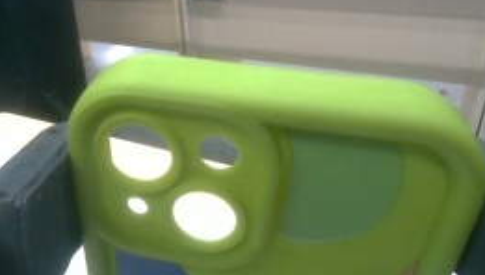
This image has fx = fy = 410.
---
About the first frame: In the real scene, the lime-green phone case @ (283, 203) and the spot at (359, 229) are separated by 16 millimeters, point to point.
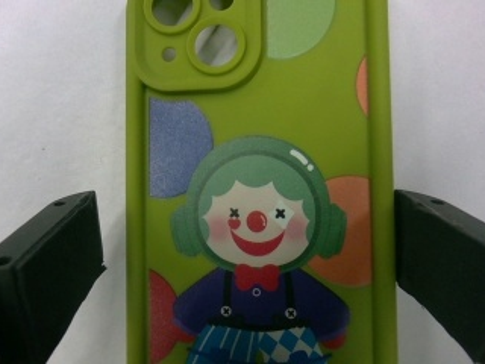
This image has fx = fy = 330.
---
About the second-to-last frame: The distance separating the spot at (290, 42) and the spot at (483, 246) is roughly 1615 millimeters.
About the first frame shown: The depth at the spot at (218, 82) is 73 millimeters.
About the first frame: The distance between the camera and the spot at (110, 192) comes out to 83 millimeters.
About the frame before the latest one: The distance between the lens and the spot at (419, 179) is 75 millimeters.
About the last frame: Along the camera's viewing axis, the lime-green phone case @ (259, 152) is 97 millimeters out.
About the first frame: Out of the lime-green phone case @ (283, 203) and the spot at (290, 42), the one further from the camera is the spot at (290, 42).
